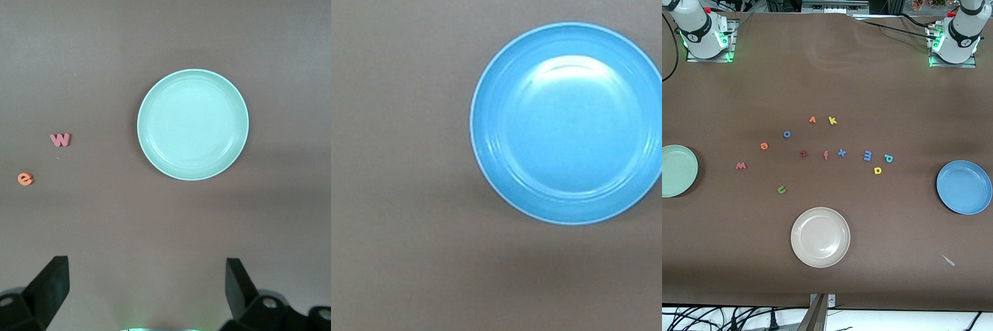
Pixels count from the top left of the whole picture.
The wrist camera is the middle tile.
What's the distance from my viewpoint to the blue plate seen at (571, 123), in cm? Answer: 53.8
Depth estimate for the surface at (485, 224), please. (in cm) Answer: 57.3
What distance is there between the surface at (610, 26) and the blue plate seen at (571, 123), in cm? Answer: 10.4
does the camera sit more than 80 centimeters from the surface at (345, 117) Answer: No
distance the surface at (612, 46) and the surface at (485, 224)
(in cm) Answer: 22.5
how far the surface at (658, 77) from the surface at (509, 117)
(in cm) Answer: 15.4
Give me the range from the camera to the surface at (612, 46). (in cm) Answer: 51.1
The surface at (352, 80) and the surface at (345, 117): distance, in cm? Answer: 3.8
